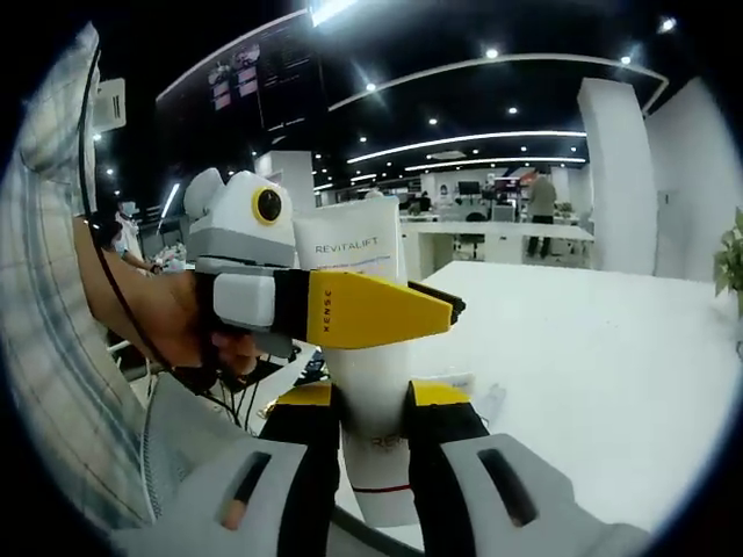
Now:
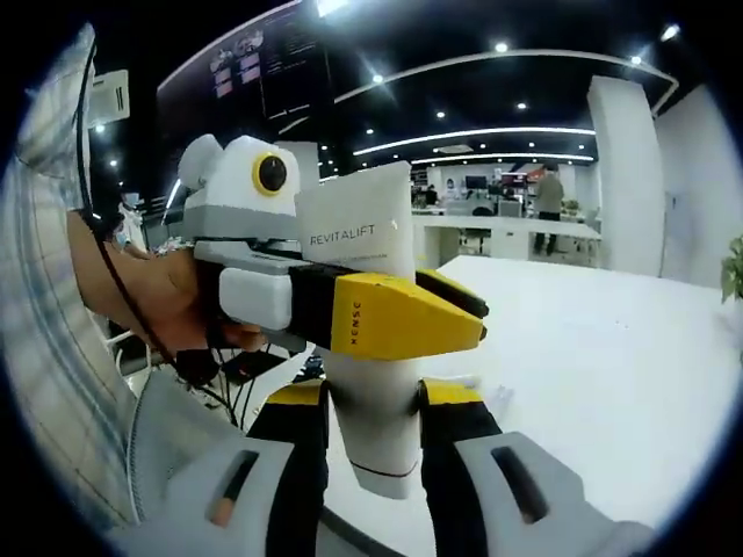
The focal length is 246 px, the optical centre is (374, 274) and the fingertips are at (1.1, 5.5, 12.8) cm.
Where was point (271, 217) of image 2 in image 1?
[268, 243]
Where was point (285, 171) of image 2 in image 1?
[279, 202]
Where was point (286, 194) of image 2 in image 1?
[282, 222]
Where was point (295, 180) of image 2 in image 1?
[289, 209]
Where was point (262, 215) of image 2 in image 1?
[261, 241]
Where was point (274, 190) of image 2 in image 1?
[271, 220]
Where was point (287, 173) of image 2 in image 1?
[281, 205]
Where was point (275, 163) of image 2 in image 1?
[271, 195]
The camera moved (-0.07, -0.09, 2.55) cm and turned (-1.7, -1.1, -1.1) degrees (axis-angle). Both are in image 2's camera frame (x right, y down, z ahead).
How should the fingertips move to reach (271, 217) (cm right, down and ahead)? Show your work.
Match in image 1: (268, 243)
Lens distortion: too large to triangulate
Depth ≈ 13.8 cm
Right of the camera ≈ -6.3 cm
Down from the camera ≈ -3.5 cm
Offset = (right, down, depth) − fingertips = (-6.3, -3.5, 13.8) − (1.1, 5.5, 12.8) = (-7.4, -9.0, 1.0) cm
Between the fingers? no
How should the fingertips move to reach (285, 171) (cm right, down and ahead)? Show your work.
Match in image 1: (279, 202)
Lens distortion: too large to triangulate
Depth ≈ 14.0 cm
Right of the camera ≈ -5.7 cm
Down from the camera ≈ -6.6 cm
Offset = (right, down, depth) − fingertips = (-5.7, -6.6, 14.0) − (1.1, 5.5, 12.8) = (-6.8, -12.1, 1.2) cm
Between the fingers? no
